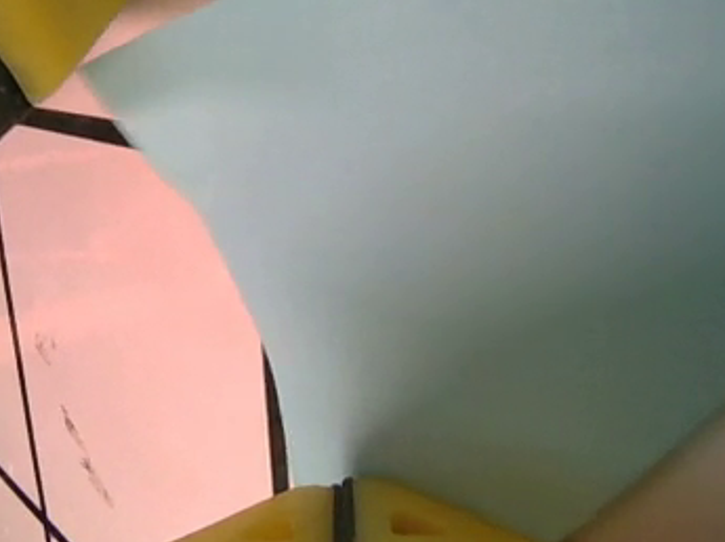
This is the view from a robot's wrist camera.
The spot at pixel (x=26, y=238) sits 16.6 cm from the camera.
Along the camera's viewing axis, the spot at pixel (x=192, y=526) is 13.8 cm out.
The spot at pixel (x=177, y=490) sits 13.8 cm from the camera.
